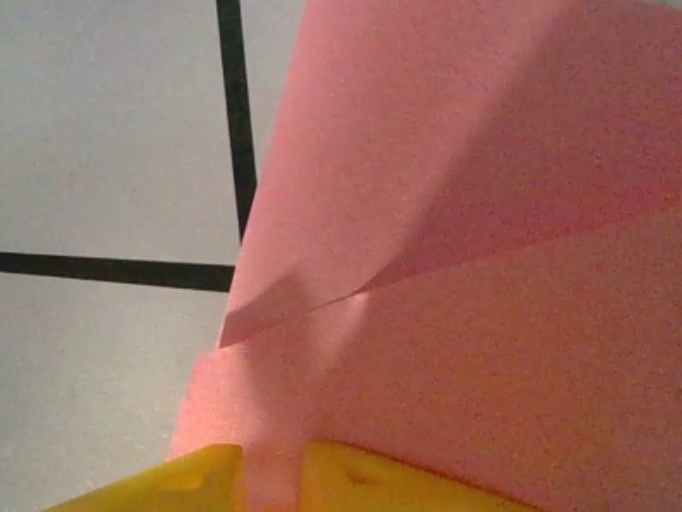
Seen from the camera, pixel (426,380) lies at a depth of 78 millimeters.
The distance between the lens and pixel (208,502) is 72 millimeters.
The distance from the camera to pixel (232,165) comes out to 90 millimeters.
